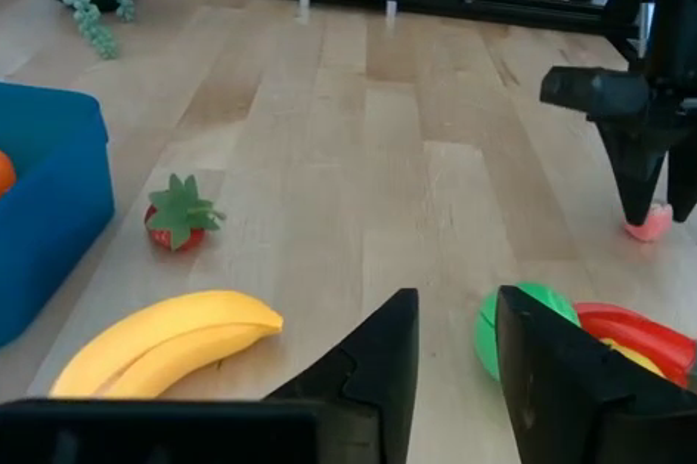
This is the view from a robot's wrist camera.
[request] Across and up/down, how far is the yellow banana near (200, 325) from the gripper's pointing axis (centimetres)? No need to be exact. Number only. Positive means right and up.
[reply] (-10, -5)
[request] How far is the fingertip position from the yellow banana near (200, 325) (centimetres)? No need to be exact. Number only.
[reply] 13
